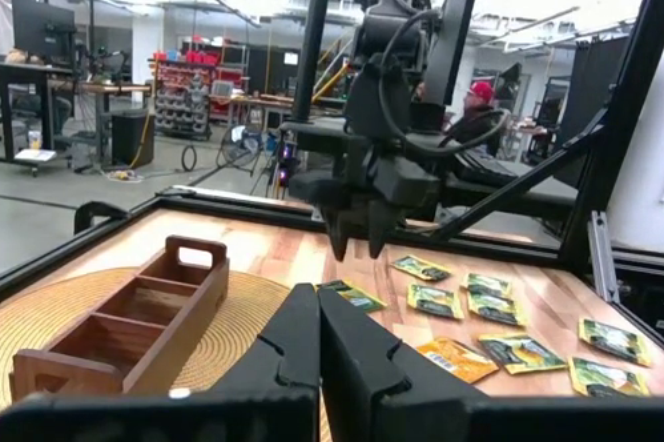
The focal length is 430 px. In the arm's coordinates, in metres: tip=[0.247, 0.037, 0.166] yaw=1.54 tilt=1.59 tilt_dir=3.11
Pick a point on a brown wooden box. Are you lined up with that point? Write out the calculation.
Brown wooden box: pixel (120, 353)
Where the gripper would land if lowered vertically: below the image
Error right in the image ≈ -0.128 m
Error up in the image ≈ 0.211 m
Image right, in the arm's axes = (cos(yaw), sin(yaw)) = (cos(1.54), sin(1.54)) = (0.031, 1.000)
Image up, in the arm's axes = (-sin(yaw), cos(yaw)) = (-1.000, 0.031)
Move = error right × image right + error up × image up = -0.128 × (0.031, 1.000) + 0.211 × (-1.000, 0.031) = (-0.215, -0.121) m
Target = tip + move = (0.247, 0.037) + (-0.215, -0.121) = (0.032, -0.084) m
Length of the move = √((-0.215)² + (-0.121)²) = 0.247 m
Lined up (within 0.02 m)? 0.247 ≥ 0.02, so no
